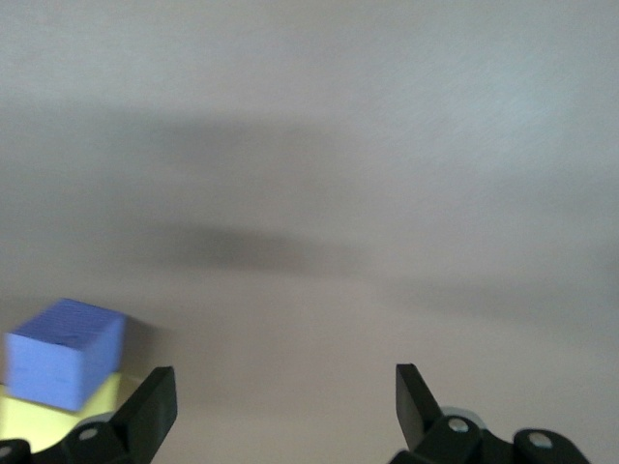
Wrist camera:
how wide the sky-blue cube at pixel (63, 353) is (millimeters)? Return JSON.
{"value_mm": 97}
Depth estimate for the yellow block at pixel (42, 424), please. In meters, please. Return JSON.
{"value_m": 0.320}
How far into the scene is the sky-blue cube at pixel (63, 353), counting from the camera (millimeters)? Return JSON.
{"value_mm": 298}
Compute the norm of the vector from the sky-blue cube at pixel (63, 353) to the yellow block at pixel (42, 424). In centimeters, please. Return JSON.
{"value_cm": 7.9}
